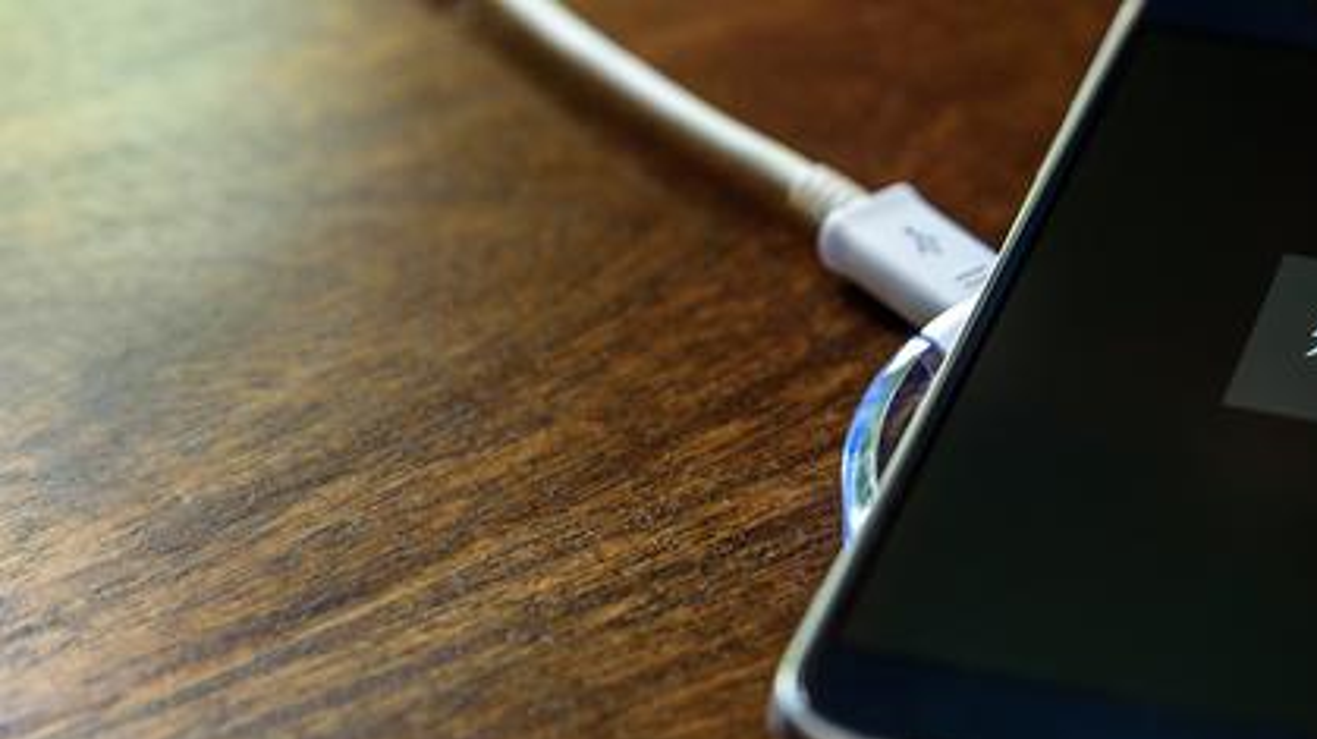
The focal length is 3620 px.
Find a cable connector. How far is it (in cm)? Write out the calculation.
Position in the image: (906, 253)
Opposite edges: (825, 221), (985, 281)
Size in the image = sqrt((985 - 825)^2 + (281 - 221)^2) = 171 px
Real size ≈ 1.7 cm
Depth = focal length * real size / size in the image = 3620 * 1.7 / 171 = 36.0 cm
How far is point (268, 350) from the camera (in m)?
0.363
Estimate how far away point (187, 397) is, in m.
0.358
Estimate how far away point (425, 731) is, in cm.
31.9
